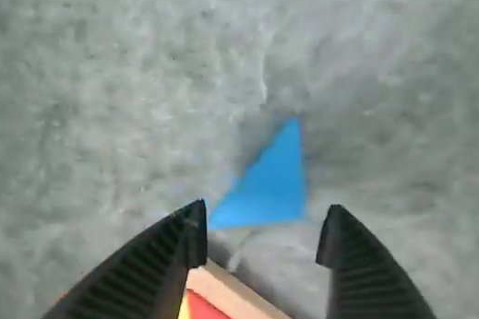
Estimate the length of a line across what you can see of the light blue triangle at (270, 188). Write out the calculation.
Actual span ≈ 2.8 cm
Edge pixels: (246, 168), (303, 216)
Apparent span = √((303 − 246)² + (216 − 168)²) = 75 px
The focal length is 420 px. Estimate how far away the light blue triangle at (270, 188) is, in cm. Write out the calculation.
Depth = focal length × actual span / apparent span = 420 × 2.8 / 75 = 15.7 cm
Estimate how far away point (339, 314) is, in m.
0.083
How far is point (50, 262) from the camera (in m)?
0.171
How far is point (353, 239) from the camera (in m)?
0.108
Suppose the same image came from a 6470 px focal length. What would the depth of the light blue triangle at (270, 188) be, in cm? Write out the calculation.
Depth = focal length × actual span / apparent span = 6470 × 2.8 / 75 = 241.5 cm
